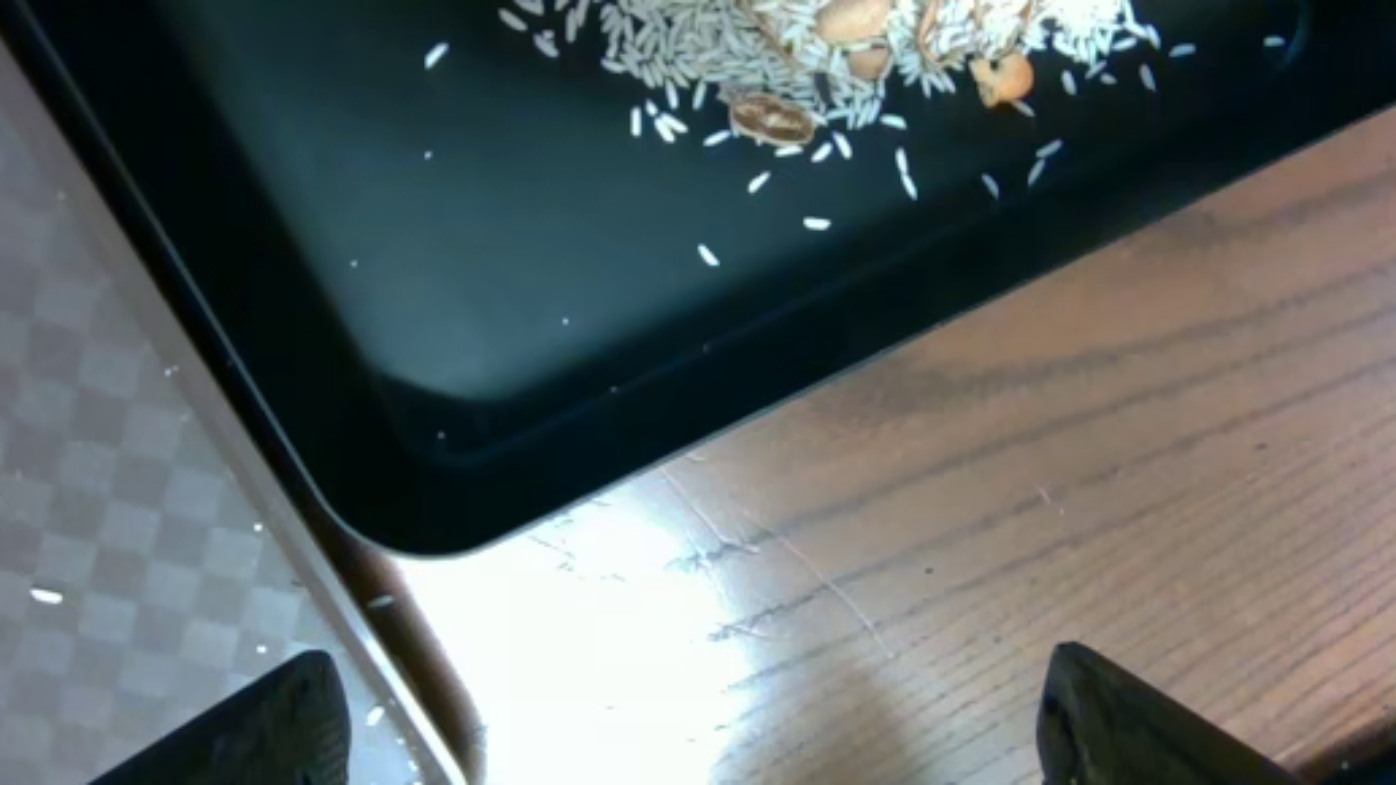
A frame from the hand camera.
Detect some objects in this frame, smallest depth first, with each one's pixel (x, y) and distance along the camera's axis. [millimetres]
1. brown nut: [872, 63]; 207 mm
2. brown nut: [761, 117]; 208 mm
3. brown nut: [1007, 79]; 212 mm

